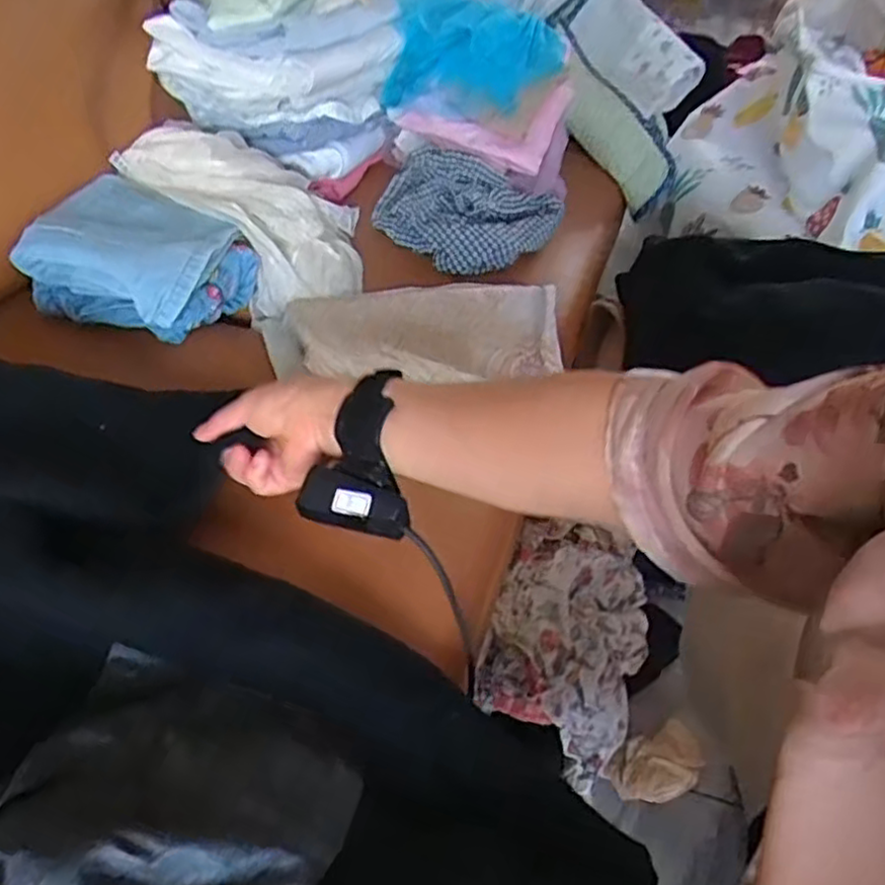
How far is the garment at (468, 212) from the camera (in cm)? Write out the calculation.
Edge pixels: (389, 182), (540, 250)
Real span ≈ 19.2 cm
Span in the image = √((540 − 389)² + (250 − 182)²) = 166 px
Focal length ≈ 710 px
Depth = focal length × real span / span in the image = 710 × 19.2 / 166 = 82.1 cm
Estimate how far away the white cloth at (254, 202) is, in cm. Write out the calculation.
Edge pixels: (169, 121), (334, 295)
Real span ≈ 27.1 cm
Span in the image = √((334 − 169)² + (295 − 121)²) = 240 px
Depth = focal length × real span / span in the image = 710 × 27.1 / 240 = 80.2 cm
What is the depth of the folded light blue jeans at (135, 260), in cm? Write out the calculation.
Edge pixels: (34, 220), (247, 309)
Real span ≈ 23.4 cm
Span in the image = √((247 − 34)² + (309 − 220)²) = 231 px
Depth = focal length × real span / span in the image = 710 × 23.4 / 231 = 71.9 cm
